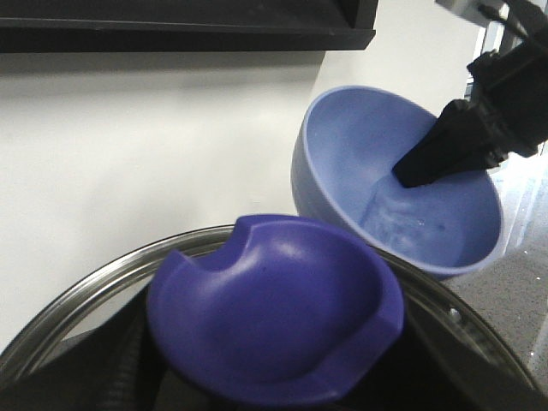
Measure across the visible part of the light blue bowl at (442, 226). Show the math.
Real size: about 14.9 cm
Edges: (299, 132), (502, 224)
Size in pixels = sqrt((502 - 299)^2 + (224 - 132)^2) = 223 px
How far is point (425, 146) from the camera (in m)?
0.321
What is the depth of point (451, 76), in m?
0.760
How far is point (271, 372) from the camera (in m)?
0.091
